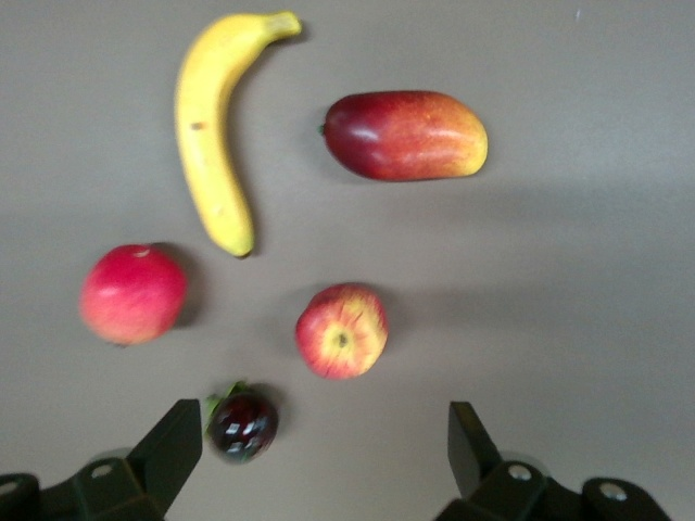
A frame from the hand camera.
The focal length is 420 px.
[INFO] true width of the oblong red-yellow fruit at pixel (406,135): 6.3 cm
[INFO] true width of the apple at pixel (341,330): 7.1 cm
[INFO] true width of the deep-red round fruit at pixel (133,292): 7.5 cm
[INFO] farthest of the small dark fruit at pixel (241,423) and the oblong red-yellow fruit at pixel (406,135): The small dark fruit
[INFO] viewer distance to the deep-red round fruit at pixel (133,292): 31.5 cm
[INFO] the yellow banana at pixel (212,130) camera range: 31.8 cm
